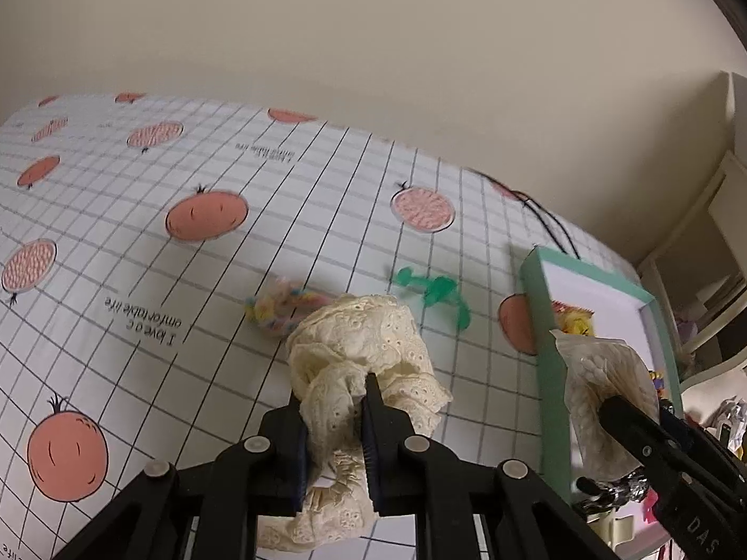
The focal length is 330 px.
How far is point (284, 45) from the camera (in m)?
0.347
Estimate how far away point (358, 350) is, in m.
0.121
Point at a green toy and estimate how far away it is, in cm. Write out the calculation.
Location: (443, 288)
Opposite edges: (427, 306), (448, 277)
Span in the image = sqrt((448 - 427)^2 + (306 - 277)^2) = 36 px
Actual span: about 2.7 cm
Depth = focal length * actual span / span in the image = 330 * 2.7 / 36 = 24.8 cm
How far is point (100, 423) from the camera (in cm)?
15.3
